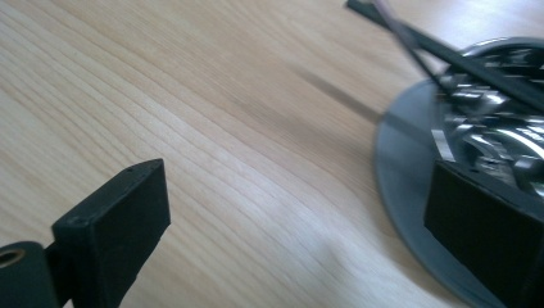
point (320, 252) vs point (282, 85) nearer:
point (320, 252)
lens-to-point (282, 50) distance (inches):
8.2
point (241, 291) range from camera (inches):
5.3
